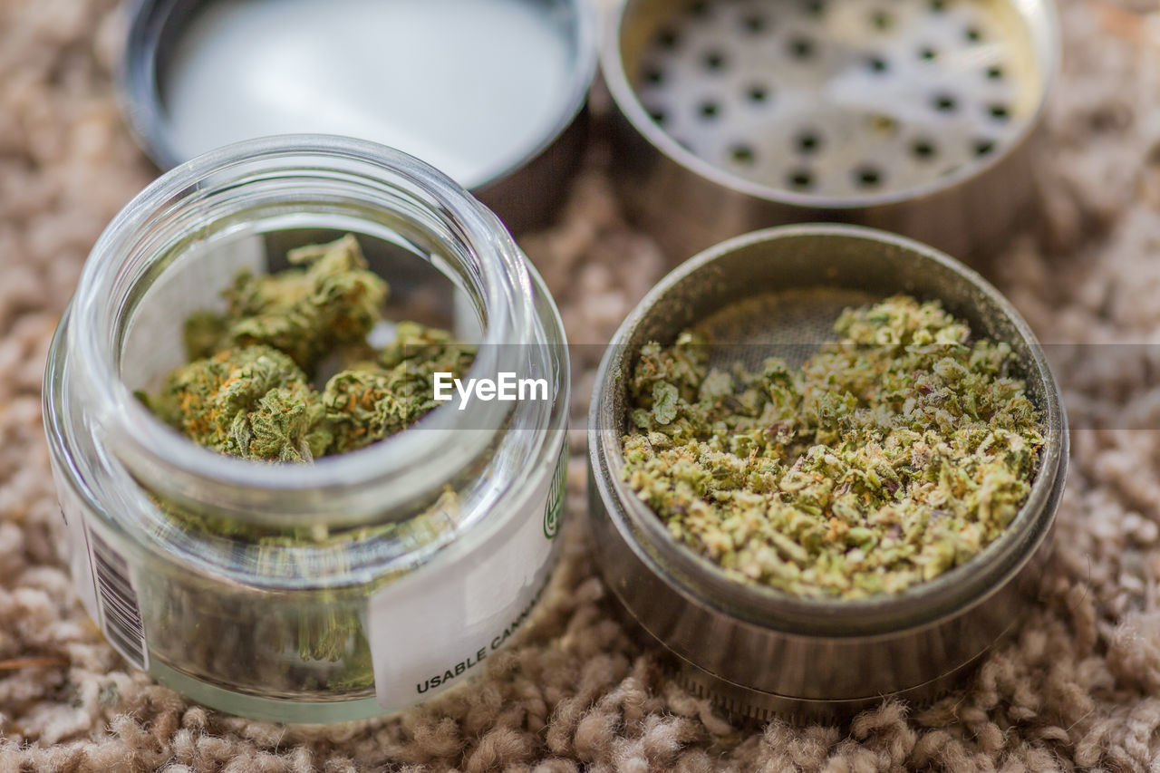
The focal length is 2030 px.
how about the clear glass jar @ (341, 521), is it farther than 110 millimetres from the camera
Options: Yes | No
Yes
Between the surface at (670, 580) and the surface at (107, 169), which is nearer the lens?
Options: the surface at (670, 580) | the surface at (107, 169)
the surface at (670, 580)
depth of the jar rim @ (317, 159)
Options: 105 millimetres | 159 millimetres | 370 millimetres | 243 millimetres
243 millimetres
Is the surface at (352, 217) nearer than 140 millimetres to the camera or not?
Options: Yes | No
No
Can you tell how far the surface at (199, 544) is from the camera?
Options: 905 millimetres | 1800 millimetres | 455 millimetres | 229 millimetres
229 millimetres
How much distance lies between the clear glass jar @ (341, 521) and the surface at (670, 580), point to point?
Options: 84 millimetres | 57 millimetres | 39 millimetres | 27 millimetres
39 millimetres
